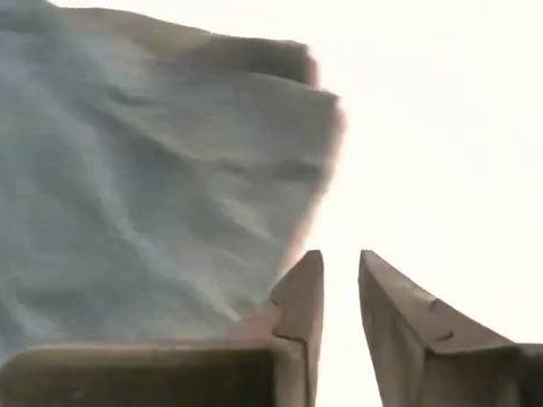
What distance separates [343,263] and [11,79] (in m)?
0.250

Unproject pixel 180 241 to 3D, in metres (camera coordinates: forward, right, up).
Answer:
(0.226, -0.054, -0.023)

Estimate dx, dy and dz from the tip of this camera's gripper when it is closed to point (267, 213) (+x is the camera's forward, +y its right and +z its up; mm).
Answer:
(105, -23, 14)

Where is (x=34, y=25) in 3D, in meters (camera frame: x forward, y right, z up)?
(0.254, -0.154, 0.116)

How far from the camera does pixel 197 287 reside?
22.3 centimetres

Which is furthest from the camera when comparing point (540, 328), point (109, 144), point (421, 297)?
point (109, 144)

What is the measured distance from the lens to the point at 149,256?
0.230m

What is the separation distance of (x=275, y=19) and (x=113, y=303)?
0.202 m

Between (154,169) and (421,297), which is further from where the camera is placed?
(154,169)

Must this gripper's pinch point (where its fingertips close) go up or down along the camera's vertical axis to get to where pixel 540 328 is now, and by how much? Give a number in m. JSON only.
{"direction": "down", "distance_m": 0.044}

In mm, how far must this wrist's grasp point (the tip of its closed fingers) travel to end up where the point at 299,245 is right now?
100

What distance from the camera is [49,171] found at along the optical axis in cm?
25.1

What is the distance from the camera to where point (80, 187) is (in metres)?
0.243

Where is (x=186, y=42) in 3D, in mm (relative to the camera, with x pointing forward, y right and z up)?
(227, -51, 97)

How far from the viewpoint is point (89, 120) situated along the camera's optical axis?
240 millimetres

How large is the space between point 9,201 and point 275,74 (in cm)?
19.8

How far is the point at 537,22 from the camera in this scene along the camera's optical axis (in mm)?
168

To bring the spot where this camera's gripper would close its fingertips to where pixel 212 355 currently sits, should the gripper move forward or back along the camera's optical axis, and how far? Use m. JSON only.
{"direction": "back", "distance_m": 0.071}

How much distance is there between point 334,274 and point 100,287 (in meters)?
0.146

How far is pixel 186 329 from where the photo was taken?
0.738ft

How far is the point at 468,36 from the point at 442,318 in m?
0.174

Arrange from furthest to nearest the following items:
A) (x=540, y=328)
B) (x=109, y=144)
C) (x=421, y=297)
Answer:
(x=109, y=144) > (x=540, y=328) > (x=421, y=297)

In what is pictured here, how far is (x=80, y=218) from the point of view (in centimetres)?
24.4

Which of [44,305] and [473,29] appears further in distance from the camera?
[44,305]

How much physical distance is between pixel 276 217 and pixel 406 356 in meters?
0.144

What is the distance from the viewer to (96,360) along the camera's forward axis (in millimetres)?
37

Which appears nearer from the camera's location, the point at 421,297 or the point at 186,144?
the point at 421,297
